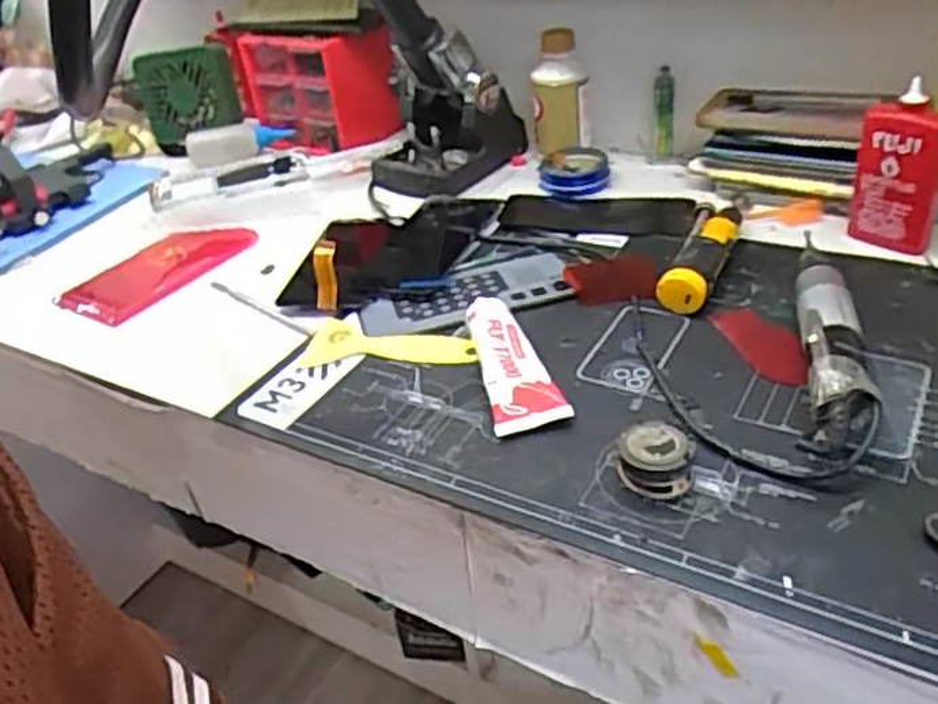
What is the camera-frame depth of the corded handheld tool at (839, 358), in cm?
48.8
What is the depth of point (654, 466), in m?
0.42
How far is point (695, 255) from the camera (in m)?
0.59
